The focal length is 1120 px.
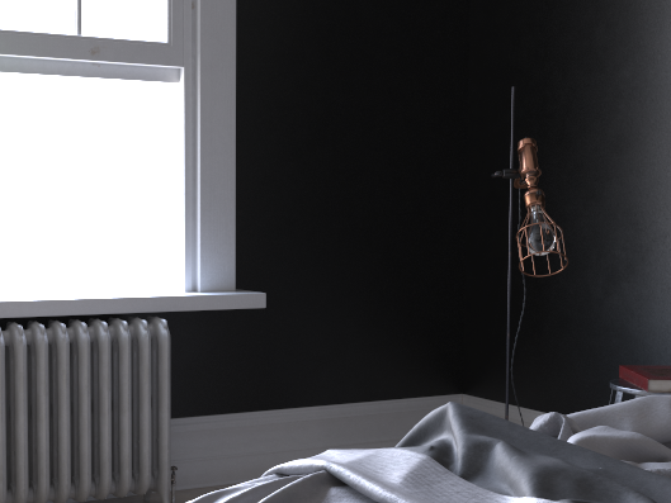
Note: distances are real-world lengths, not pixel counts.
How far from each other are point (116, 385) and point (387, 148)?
187 centimetres

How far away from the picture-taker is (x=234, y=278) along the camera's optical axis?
5052 millimetres

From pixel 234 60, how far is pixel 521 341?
1.93 m

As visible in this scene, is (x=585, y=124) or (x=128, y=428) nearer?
(x=128, y=428)

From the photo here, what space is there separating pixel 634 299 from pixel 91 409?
2.36 m

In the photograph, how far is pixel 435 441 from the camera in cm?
257

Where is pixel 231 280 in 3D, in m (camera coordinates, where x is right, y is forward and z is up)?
(-0.47, 5.05, -0.13)

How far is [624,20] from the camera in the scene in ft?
16.2

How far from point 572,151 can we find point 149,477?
2.39 metres

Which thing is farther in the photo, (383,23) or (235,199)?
(383,23)

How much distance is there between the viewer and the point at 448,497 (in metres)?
2.22

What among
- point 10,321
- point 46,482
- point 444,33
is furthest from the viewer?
point 444,33

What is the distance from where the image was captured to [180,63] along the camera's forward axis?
16.1ft

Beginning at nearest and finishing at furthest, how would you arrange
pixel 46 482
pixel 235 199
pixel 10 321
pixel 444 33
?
pixel 46 482
pixel 10 321
pixel 235 199
pixel 444 33

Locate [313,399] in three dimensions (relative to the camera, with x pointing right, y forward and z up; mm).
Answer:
(-106, 5451, -723)

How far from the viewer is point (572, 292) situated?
5222mm

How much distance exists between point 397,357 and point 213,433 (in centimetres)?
107

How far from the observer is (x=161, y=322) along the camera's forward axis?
4.66 m

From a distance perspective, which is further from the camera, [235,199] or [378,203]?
[378,203]

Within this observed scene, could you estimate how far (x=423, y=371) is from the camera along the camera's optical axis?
19.0ft

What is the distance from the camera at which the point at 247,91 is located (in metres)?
5.22

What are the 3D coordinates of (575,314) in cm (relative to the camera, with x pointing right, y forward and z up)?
(109, 521, -29)

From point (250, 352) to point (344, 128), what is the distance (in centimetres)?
118
